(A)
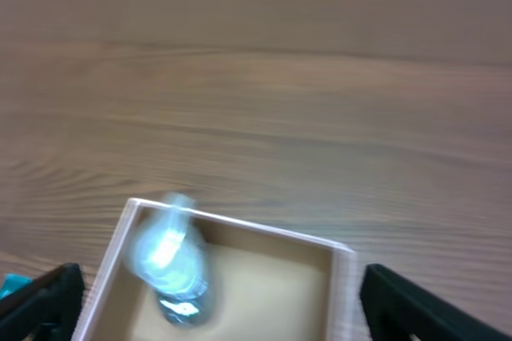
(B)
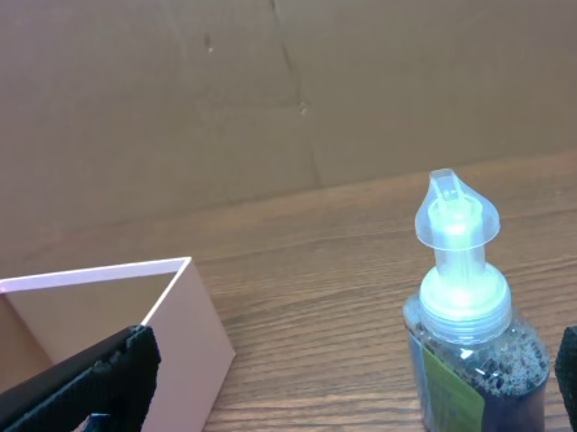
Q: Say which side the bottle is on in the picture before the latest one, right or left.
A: Left.
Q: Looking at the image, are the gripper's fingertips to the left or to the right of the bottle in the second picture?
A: Left.
